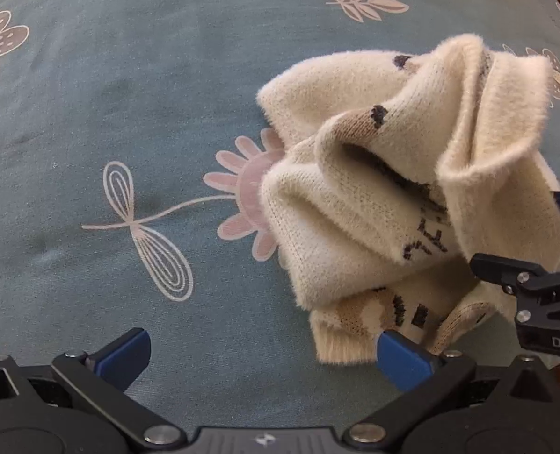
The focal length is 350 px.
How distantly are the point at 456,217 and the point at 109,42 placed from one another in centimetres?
38.3

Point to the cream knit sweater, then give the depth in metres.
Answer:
(400, 196), 0.215 metres

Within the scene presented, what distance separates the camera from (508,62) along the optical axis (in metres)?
0.162

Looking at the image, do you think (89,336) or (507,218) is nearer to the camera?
(507,218)

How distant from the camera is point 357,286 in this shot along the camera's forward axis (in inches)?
9.73

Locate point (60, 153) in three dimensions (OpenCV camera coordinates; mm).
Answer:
(-209, -74, 283)

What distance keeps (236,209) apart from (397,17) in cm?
35.2

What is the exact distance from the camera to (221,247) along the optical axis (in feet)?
0.946

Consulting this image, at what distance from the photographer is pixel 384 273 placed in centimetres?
24.3

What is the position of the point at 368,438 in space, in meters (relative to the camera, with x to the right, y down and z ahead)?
(0.019, 0.043, 0.060)

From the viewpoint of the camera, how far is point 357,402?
27.5 centimetres

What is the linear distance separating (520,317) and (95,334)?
0.299 meters

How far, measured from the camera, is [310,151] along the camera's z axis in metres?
0.281

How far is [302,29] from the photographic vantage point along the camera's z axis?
36.4 cm

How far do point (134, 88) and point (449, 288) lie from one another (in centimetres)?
34.7

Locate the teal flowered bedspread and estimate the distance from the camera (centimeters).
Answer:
[90,130], 29.3 centimeters

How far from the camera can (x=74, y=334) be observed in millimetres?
251

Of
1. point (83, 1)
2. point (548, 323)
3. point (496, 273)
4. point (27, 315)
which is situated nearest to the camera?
point (548, 323)

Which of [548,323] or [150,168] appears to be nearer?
[548,323]
